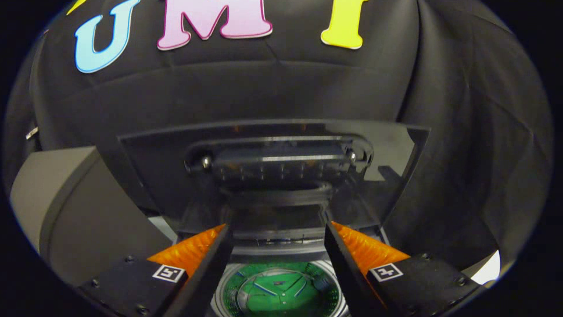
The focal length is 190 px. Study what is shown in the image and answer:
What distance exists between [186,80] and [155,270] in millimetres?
578

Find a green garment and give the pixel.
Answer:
(281, 297)

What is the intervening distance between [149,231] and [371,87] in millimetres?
782

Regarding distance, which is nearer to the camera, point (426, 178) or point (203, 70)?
point (203, 70)

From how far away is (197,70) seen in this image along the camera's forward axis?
466mm

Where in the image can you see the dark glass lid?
(276,169)

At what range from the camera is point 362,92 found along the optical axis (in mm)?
601

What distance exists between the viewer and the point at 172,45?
15.56 inches

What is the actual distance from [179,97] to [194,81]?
0.08 m

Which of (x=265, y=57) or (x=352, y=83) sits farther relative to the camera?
(x=352, y=83)

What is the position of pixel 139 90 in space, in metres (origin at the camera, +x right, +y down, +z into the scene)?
(-0.461, -0.250, 0.452)

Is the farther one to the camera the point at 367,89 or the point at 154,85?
the point at 367,89

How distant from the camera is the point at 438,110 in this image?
493 millimetres

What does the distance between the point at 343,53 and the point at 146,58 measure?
628 millimetres

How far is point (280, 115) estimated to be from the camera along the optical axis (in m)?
0.61

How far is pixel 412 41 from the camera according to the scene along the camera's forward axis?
462 millimetres

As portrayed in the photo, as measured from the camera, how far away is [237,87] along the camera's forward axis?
1.732ft

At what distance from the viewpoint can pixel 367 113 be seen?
65.9 cm

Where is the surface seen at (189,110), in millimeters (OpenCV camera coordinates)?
(-293, -173, 541)
